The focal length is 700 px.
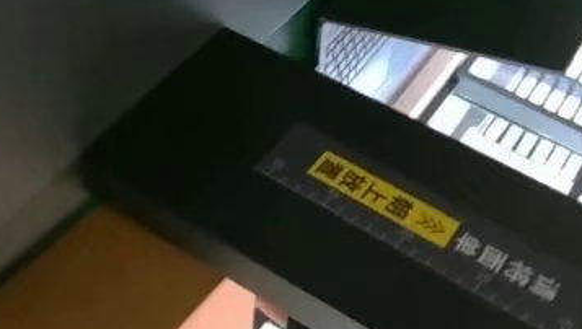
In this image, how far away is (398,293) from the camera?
39.1cm

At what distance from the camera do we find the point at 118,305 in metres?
0.481

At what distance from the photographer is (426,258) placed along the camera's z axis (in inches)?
15.96

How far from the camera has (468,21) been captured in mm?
708

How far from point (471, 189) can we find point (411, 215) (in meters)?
0.044

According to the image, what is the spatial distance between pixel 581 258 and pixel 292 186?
178 mm

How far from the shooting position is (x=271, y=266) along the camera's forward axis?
1.317 feet

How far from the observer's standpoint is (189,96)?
0.485m

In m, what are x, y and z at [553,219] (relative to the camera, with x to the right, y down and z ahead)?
(0.161, 0.034, 0.426)

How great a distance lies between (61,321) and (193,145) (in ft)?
0.487

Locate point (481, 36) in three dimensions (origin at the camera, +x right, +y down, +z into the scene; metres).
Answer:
(0.185, -0.121, 0.694)

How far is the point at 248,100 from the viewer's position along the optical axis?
18.98 inches

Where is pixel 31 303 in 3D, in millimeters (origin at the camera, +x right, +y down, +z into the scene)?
(-173, 94, 463)

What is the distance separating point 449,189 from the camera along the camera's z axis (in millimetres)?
437

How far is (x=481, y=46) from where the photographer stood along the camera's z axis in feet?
2.250
